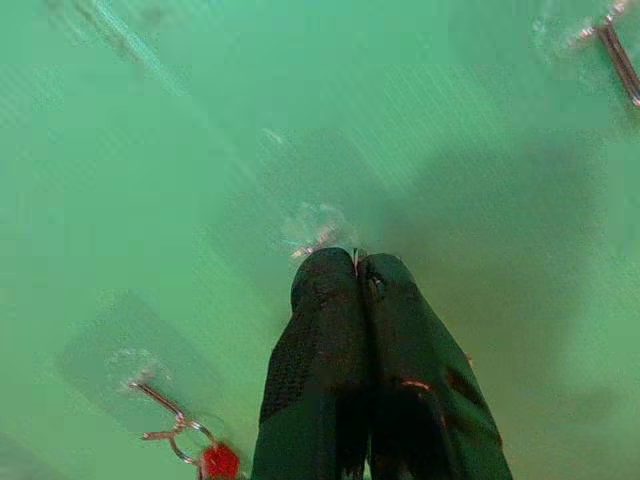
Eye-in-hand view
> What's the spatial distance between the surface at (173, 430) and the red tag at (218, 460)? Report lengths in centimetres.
2.2 cm.
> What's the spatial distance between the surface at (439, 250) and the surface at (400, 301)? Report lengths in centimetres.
4.8 cm.
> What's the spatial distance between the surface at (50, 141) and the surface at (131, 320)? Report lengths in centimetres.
6.2 cm.
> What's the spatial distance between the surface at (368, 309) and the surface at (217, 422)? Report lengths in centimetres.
11.3 cm.
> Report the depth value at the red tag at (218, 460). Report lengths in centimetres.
16.0 cm.
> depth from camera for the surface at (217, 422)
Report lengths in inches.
6.3 in.
